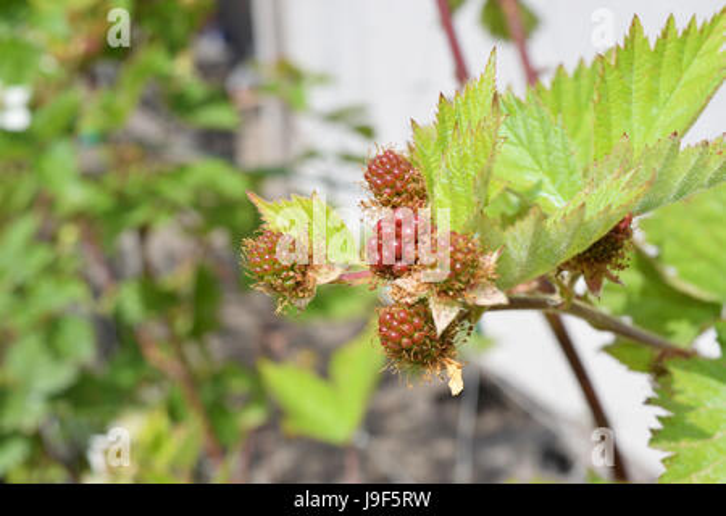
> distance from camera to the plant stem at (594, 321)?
About 19.5 cm.
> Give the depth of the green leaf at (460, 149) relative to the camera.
About 16.4 cm.
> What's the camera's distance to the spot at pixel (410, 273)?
About 16.9 cm.
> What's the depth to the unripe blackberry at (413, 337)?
About 16.6 cm.
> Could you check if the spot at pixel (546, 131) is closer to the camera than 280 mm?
Yes.
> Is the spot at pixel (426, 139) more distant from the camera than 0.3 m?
No.
